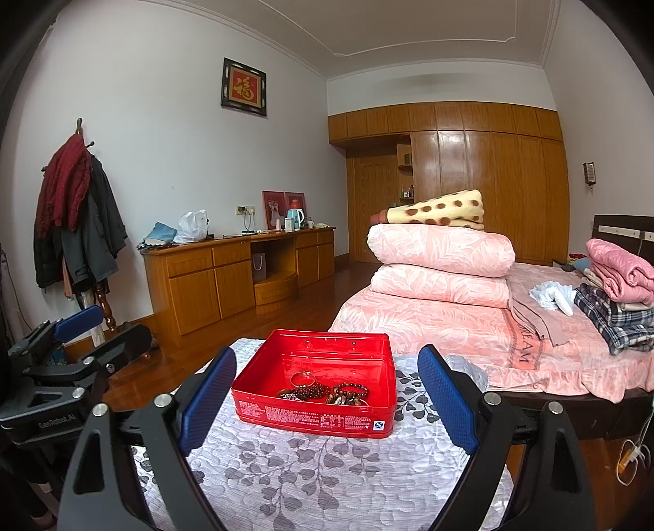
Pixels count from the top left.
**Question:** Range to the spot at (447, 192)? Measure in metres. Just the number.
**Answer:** 2.990

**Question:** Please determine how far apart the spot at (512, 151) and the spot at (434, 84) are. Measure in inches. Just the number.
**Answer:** 58.6

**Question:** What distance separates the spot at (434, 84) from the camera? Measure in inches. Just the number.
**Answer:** 103.4

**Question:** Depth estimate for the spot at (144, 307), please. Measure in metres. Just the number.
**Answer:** 1.624

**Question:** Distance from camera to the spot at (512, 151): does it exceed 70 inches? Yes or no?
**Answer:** yes

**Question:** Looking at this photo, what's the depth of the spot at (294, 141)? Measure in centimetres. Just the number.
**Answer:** 298.7

